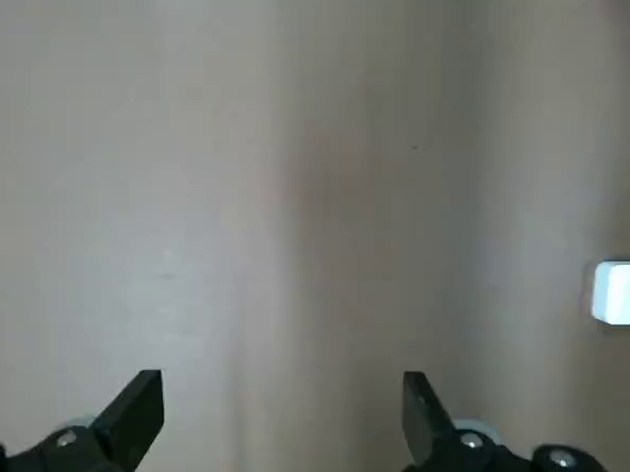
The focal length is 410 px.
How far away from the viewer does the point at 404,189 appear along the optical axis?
55.5cm

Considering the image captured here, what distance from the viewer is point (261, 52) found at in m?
0.511

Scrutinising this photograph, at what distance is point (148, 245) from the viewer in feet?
1.694

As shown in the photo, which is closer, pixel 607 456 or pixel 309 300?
pixel 309 300

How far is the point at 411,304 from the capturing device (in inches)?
22.59

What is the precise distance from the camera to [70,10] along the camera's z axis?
477 millimetres

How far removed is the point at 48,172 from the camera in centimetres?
49.1

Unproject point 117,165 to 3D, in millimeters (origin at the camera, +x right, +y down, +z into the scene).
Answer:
(-242, -87, 501)

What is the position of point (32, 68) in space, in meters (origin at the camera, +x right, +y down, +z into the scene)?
(-0.331, -0.196, 0.477)

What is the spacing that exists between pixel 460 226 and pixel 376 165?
0.146 m

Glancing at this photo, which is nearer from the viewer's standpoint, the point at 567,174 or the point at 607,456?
the point at 567,174

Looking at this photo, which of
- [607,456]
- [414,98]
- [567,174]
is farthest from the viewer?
[607,456]

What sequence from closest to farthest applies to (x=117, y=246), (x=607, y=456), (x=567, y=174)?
1. (x=117, y=246)
2. (x=567, y=174)
3. (x=607, y=456)

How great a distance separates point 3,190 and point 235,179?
27.7 cm

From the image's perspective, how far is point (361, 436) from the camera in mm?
585

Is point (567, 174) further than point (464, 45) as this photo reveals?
Yes

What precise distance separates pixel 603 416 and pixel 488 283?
29.8cm

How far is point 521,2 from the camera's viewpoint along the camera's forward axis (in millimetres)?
550

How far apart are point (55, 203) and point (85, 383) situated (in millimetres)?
234

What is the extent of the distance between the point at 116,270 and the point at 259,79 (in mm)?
300

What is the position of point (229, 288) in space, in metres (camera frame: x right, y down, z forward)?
(-0.112, 0.069, 0.537)

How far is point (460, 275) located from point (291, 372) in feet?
0.887

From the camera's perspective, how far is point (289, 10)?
1.676 feet
